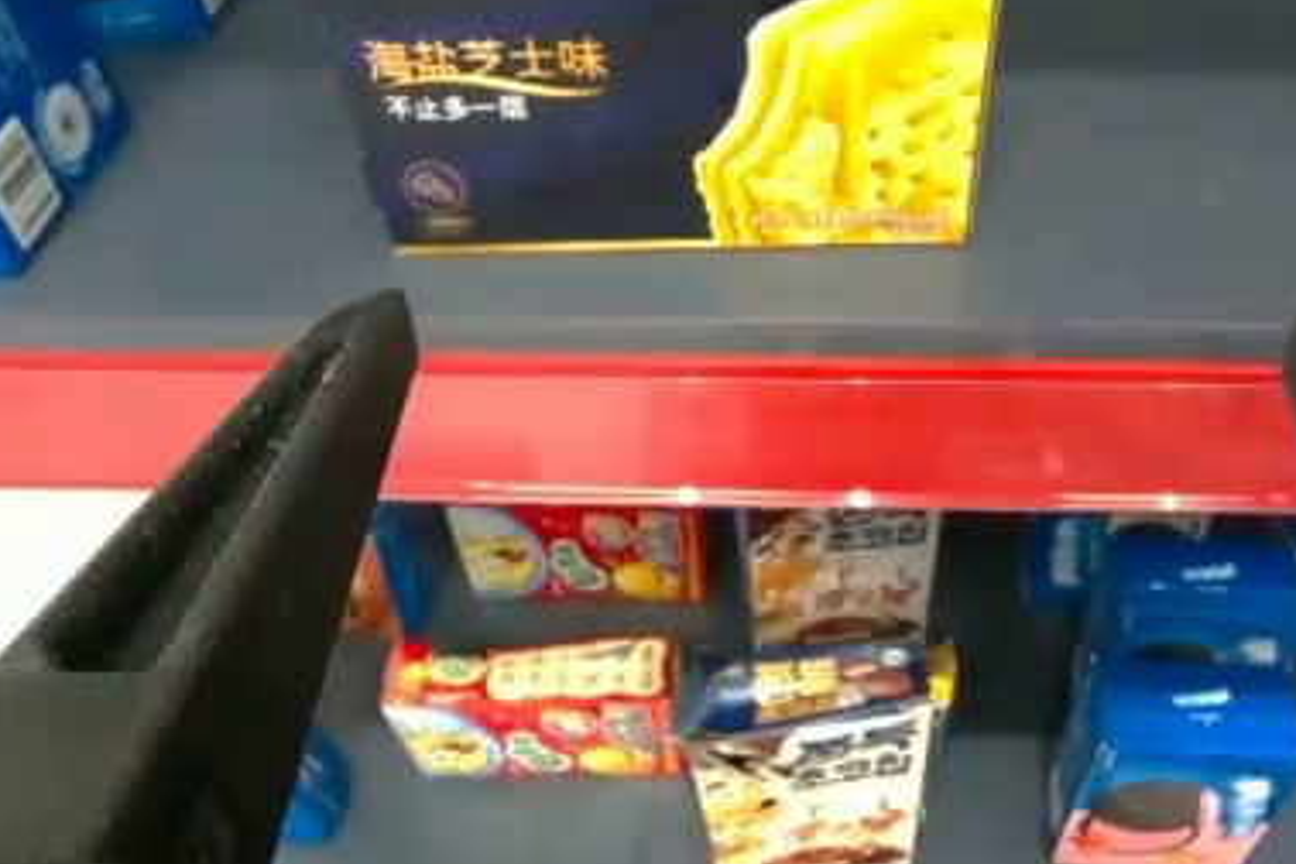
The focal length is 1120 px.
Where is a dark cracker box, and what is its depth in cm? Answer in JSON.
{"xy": [677, 46], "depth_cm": 26.2}
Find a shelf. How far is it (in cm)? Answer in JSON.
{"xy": [797, 420], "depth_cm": 28.0}
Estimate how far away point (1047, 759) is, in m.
0.615
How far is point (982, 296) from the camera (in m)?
0.287
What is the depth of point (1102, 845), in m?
0.560
